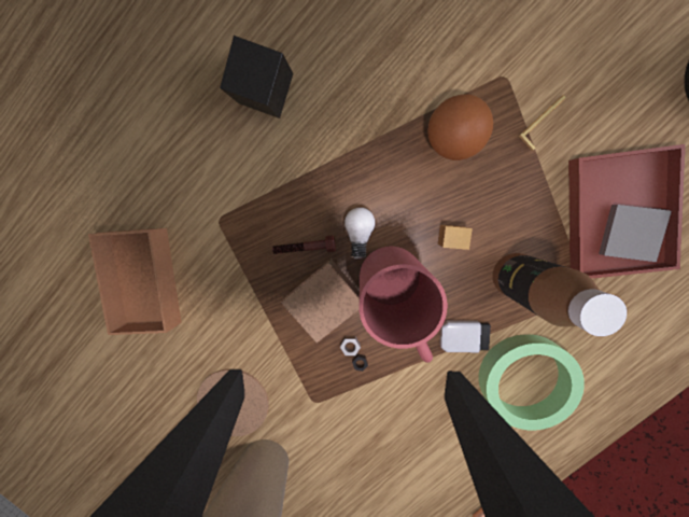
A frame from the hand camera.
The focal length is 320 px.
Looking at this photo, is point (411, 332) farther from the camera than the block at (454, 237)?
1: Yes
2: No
2
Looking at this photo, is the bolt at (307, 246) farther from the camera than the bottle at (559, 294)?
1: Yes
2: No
1
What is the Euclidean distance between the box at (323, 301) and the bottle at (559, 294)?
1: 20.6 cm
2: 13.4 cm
1
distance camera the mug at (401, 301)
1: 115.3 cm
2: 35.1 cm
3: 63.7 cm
2
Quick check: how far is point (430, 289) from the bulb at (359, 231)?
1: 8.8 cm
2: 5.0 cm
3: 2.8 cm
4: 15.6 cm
1
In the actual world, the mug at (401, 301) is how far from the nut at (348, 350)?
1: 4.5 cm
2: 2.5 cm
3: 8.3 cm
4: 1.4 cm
3
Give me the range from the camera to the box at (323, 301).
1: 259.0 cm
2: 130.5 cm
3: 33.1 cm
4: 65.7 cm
3
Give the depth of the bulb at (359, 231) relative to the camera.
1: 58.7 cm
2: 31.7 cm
2
